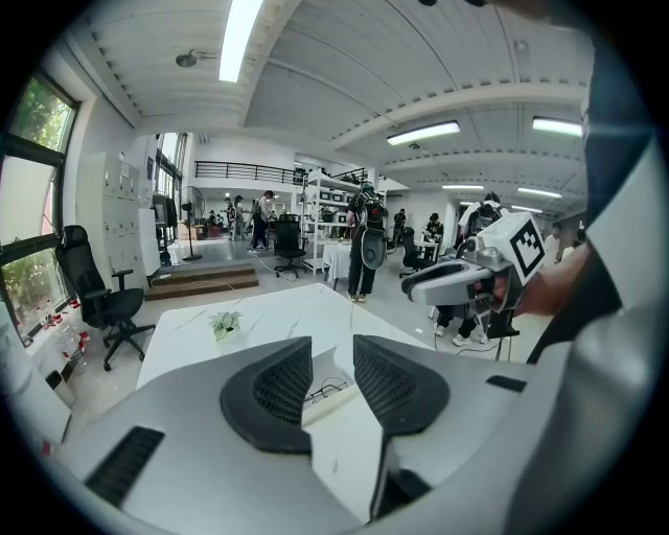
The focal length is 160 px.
the white marble counter seen at (272, 312) depth (from camera) (m):
0.5
depth order the spot at (254, 343) vs the spot at (356, 278) - farther:
spot at (356, 278)
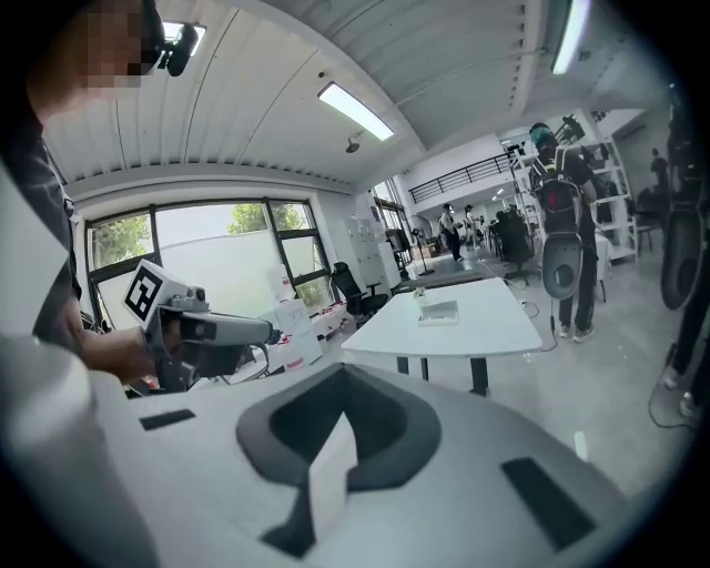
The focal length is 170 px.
the spot at (253, 140) depth (from camera) (m):
1.5
depth order the spot at (457, 366) vs the case seen at (438, 313) - farther:
spot at (457, 366)
